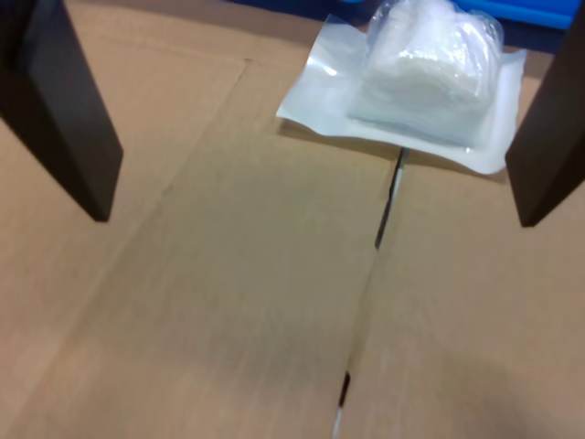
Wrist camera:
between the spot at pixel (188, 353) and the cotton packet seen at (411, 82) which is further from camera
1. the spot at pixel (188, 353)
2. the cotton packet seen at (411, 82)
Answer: 2. the cotton packet seen at (411, 82)
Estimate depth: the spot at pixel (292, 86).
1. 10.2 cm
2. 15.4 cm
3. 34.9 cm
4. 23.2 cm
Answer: 4. 23.2 cm
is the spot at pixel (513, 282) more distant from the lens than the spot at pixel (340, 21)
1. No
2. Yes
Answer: 1. No
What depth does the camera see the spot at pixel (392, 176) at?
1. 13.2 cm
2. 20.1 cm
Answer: 2. 20.1 cm
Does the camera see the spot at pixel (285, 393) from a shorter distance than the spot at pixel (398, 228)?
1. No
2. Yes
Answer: 2. Yes
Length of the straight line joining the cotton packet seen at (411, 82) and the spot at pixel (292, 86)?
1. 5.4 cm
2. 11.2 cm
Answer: 1. 5.4 cm
